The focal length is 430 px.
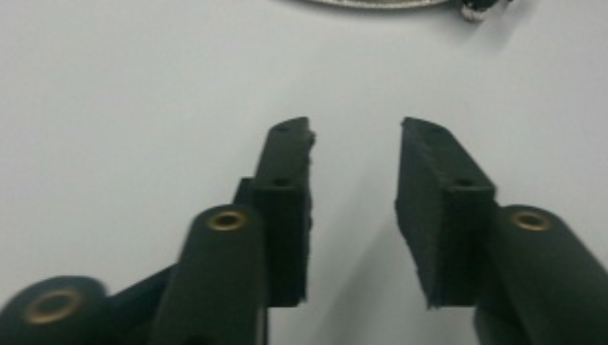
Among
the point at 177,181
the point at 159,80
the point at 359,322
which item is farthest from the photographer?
the point at 159,80

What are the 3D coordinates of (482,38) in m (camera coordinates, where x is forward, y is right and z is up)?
(0.171, 0.073, 0.055)

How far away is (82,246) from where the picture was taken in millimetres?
147

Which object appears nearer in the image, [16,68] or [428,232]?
[428,232]

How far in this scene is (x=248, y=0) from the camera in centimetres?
20.1

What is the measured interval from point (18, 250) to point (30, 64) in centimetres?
9.1

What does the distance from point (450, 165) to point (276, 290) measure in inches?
1.70

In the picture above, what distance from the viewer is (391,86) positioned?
16.4 cm

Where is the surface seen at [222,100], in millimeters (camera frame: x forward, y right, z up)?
(172, -32, 29)

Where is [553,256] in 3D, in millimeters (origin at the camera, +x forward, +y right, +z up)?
(65, 39, -13)

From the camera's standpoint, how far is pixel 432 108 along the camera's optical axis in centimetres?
15.7

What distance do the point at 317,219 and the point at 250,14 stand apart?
4.17 inches

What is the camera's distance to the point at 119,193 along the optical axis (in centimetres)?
15.6

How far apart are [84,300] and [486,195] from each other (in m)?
0.067

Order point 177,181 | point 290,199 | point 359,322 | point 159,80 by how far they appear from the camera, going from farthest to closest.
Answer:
point 159,80 > point 177,181 > point 359,322 > point 290,199

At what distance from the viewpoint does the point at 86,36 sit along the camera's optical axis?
0.202 meters

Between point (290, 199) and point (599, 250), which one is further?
point (599, 250)

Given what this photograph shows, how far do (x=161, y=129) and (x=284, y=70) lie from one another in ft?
0.175

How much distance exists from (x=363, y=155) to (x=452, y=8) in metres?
0.084

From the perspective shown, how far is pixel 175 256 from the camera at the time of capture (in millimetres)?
141

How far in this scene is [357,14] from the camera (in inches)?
7.38

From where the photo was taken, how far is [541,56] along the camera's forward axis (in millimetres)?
163

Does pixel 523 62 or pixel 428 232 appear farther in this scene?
pixel 523 62
